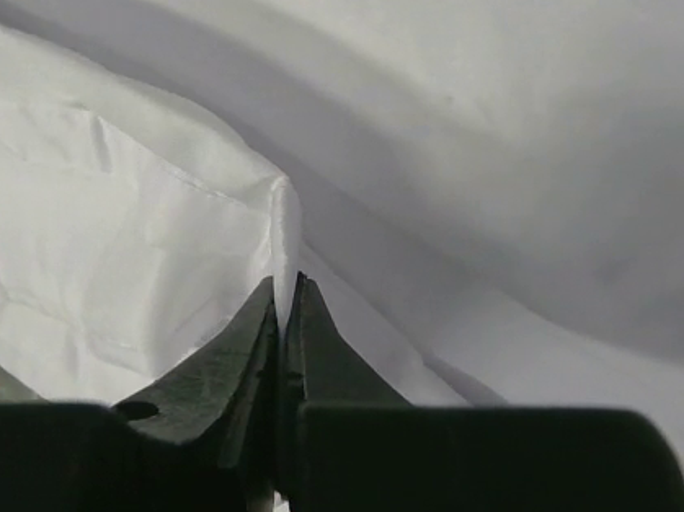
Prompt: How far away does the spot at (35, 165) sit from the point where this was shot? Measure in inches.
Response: 8 inches.

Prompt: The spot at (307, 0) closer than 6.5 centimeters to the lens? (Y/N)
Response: N.

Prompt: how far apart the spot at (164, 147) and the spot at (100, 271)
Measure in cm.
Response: 6 centimeters.

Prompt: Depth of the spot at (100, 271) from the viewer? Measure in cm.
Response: 22 centimeters.

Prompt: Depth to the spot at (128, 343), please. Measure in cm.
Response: 23 centimeters.

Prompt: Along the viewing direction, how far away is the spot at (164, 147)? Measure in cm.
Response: 18 centimeters.

